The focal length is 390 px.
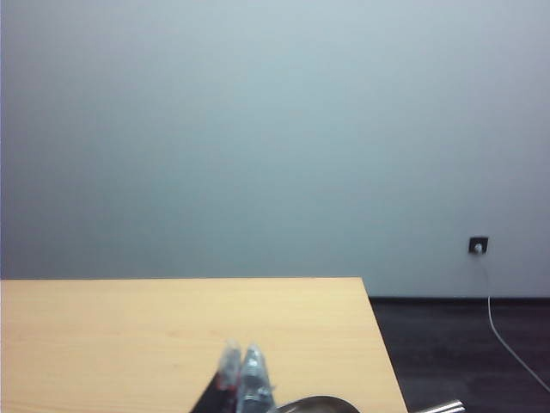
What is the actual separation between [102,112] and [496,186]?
1912 mm

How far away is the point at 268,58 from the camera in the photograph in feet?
5.659

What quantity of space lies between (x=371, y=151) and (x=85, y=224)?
145.9 cm

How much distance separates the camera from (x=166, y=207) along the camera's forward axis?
6.346 ft

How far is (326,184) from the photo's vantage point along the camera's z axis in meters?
1.912

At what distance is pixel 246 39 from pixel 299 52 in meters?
0.238

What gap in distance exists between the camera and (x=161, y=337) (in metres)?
0.648

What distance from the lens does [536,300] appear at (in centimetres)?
210.9

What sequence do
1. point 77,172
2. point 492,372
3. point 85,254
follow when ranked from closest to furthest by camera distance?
point 492,372
point 77,172
point 85,254

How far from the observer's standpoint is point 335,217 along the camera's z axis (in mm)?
1970

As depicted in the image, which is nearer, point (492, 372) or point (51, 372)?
point (51, 372)

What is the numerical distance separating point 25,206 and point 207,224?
0.908 meters

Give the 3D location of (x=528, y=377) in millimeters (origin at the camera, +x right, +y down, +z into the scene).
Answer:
(1031, 714, 1623)

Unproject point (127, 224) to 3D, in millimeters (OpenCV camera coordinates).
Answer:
(-763, 94, 1962)

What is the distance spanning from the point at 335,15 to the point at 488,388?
165.6 centimetres

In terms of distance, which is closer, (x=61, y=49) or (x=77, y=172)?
(x=61, y=49)

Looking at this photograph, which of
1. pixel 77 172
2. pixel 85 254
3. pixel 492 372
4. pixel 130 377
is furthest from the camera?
pixel 85 254

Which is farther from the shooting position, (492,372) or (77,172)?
(77,172)

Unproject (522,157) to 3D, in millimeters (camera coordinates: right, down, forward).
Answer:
(1168, -232, 1888)

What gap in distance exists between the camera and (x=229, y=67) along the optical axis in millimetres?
1735

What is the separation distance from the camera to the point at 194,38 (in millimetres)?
1700

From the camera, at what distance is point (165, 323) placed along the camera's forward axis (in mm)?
689

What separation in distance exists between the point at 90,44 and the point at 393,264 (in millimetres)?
1780
